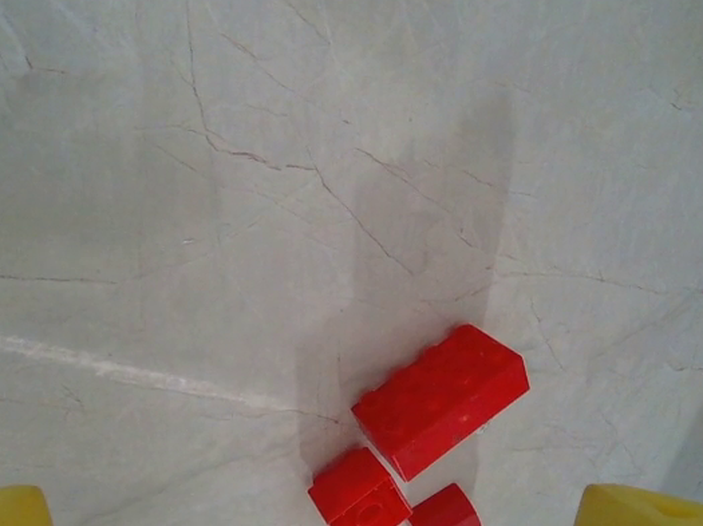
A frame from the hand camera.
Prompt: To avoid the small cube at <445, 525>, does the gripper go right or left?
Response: left

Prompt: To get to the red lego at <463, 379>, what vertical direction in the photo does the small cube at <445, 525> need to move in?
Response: up

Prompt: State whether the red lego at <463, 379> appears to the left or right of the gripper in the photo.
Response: right

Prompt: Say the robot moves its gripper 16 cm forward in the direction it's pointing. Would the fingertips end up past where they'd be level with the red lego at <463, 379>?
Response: yes

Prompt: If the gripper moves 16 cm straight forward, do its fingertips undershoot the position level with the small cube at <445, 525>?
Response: no

